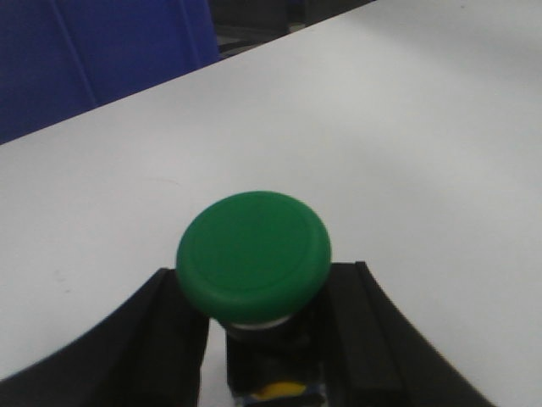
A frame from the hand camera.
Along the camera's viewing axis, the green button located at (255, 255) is 9.2 cm out.
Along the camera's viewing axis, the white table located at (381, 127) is 25.8 cm out.
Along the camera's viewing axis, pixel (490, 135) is 24.0 cm out.
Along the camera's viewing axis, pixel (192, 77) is 34.2 cm out.
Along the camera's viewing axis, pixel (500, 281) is 16.7 cm out.
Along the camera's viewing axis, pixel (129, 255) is 20.3 cm out.
